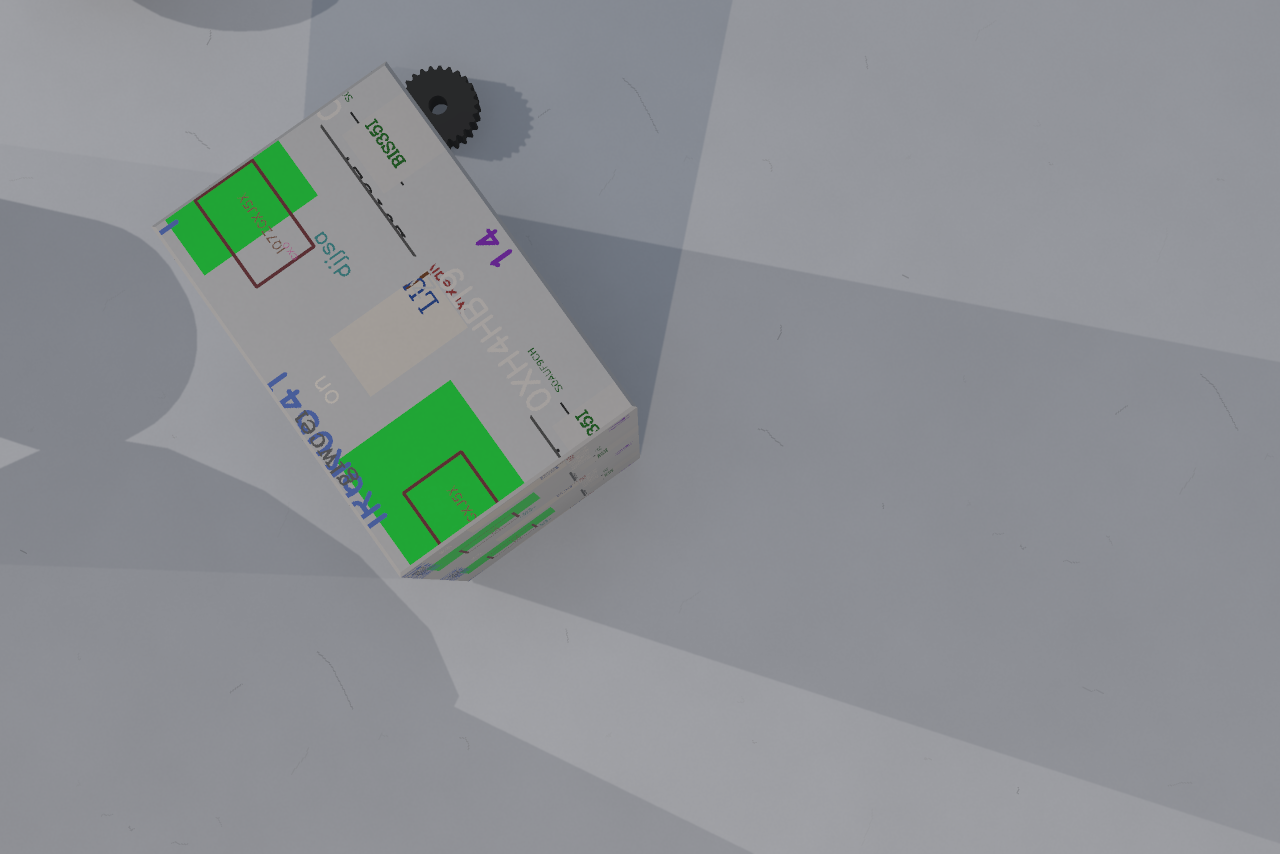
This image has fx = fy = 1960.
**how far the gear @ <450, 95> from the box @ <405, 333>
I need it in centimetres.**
17.4 cm.

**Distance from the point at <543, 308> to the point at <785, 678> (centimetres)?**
19.0 cm.

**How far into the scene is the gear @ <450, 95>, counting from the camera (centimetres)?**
56.6 cm.

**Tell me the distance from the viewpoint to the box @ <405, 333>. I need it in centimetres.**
41.1 cm.

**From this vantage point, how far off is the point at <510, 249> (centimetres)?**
41.2 cm.

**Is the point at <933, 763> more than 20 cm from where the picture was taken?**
Yep.

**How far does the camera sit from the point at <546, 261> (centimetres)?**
57.2 cm.

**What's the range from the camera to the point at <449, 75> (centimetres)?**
56.7 cm.

